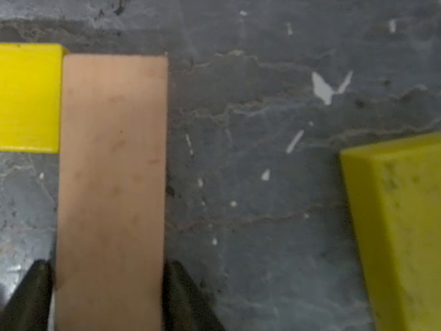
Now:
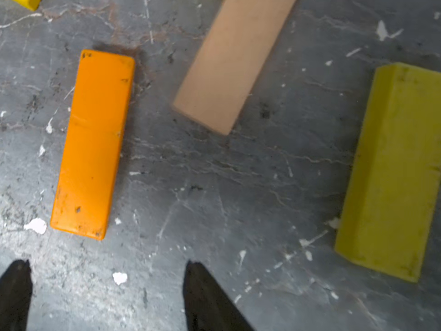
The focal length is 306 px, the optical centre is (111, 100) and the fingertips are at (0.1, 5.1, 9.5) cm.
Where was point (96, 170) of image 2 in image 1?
out of view
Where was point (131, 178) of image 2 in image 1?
out of view
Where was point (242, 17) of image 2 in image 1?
[97, 199]
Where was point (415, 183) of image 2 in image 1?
out of view
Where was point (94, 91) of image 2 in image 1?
out of view
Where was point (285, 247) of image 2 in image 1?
out of view
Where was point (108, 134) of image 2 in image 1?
out of view
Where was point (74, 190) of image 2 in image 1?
out of view
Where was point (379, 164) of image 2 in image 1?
out of view
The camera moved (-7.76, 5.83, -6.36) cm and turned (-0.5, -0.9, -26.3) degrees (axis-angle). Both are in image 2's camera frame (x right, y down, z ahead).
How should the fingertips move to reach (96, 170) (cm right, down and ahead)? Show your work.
Same point in image 1: out of view, so can't triangulate
Depth by eye ≈ 15.3 cm
Right of the camera ≈ -0.7 cm
Down from the camera ≈ 3.2 cm
From the fingertips = (right, down, depth) - fingertips = (-0.7, 3.2, 15.3) - (0.1, 5.1, 9.5) = (-0.8, -1.9, 5.8) cm
Would closing now pinch that exact spot? no
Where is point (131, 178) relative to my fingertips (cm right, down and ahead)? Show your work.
Same point in image 1: out of view, so can't triangulate
Depth by eye ≈ 16.5 cm
Right of the camera ≈ 1.1 cm
Down from the camera ≈ 3.9 cm
From the fingertips = (right, down, depth) - fingertips = (1.1, 3.9, 16.5) - (0.1, 5.1, 9.5) = (1.0, -1.2, 7.0) cm
Would closing now pinch that exact spot? no
